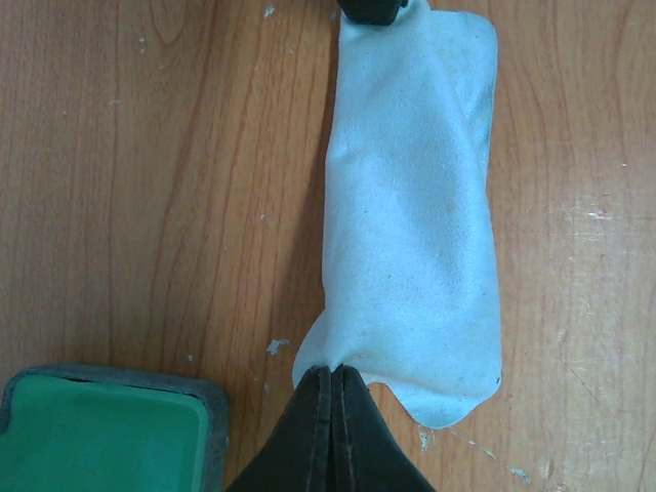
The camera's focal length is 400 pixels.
**7 cm: is the surface at (x=42, y=341) farther than that from the camera? Answer yes or no.**
yes

**Estimate the true distance between the surface at (x=171, y=414) and the surface at (x=511, y=412). Give it in centimetres.**
approximately 10.2 cm

**What depth would a depth sensor at the camera report for the surface at (x=171, y=414)? Give it in centimetres.**
approximately 11.7 cm

**How far does the camera sit from the surface at (x=650, y=272)? Give it in centimetres.**
approximately 12.0 cm

**Tell me the distance from the camera to the surface at (x=43, y=82). Give it in centimetres.**
approximately 14.8 cm

**I'd like to know the distance between the surface at (x=425, y=318) and the surface at (x=653, y=269). Give it in centimetres.**
approximately 7.4 cm

